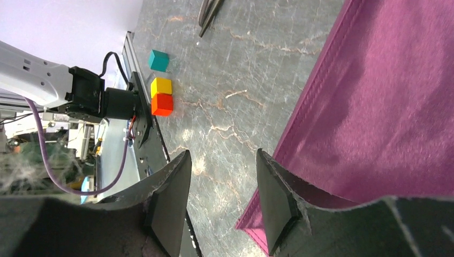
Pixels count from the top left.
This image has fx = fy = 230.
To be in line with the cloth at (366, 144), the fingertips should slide 79mm to the right.
